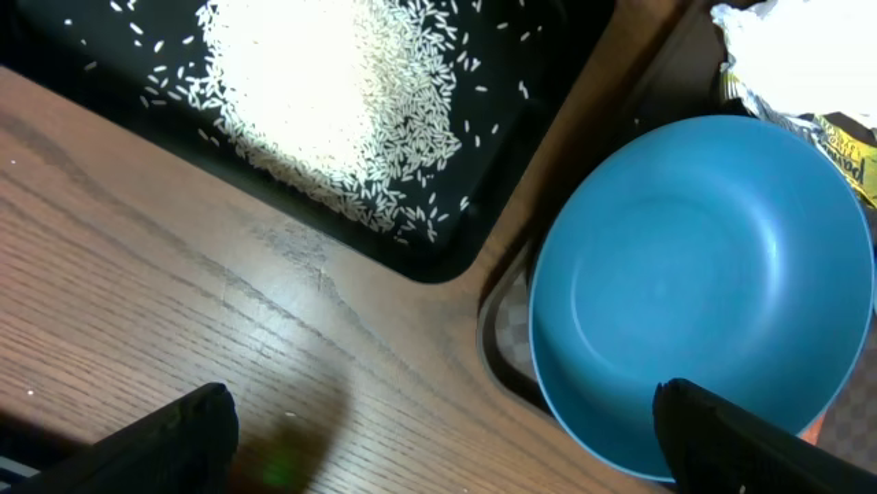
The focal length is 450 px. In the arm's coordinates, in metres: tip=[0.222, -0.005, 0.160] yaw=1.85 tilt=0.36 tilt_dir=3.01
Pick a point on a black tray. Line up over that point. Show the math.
Black tray: pixel (44, 52)
Where the gripper would land: (398, 275)
Error right in the image: about -0.176 m
Error up in the image: about 0.114 m
Image right, in the arm's axes = (cos(yaw), sin(yaw)) = (cos(1.85), sin(1.85)) = (-0.276, 0.961)
Image up, in the arm's axes = (-sin(yaw), cos(yaw)) = (-0.961, -0.276)
Move = error right * image right + error up * image up = -0.176 * (-0.276, 0.961) + 0.114 * (-0.961, -0.276) = (-0.061, -0.201) m
New position = tip + move = (0.222, -0.005) + (-0.061, -0.201) = (0.161, -0.206) m
Length of the move = sqrt((-0.061)^2 + (-0.201)^2) = 0.210 m
Already lined up (within 0.02 m)? 0.210 >= 0.02, so no
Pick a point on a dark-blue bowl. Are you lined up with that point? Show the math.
Dark-blue bowl: pixel (705, 268)
Where the gripper would land: (398, 275)
Error right in the image: about 0.196 m
Error up in the image: about -0.001 m
Image right, in the arm's axes = (cos(yaw), sin(yaw)) = (cos(1.85), sin(1.85)) = (-0.276, 0.961)
Image up, in the arm's axes = (-sin(yaw), cos(yaw)) = (-0.961, -0.276)
Move = error right * image right + error up * image up = 0.196 * (-0.276, 0.961) + (-0.001) * (-0.961, -0.276) = (-0.053, 0.189) m
New position = tip + move = (0.222, -0.005) + (-0.053, 0.189) = (0.169, 0.184) m
Length of the move = sqrt((-0.053)^2 + 0.189^2) = 0.196 m
Lined up (within 0.02 m)? 0.196 >= 0.02, so no
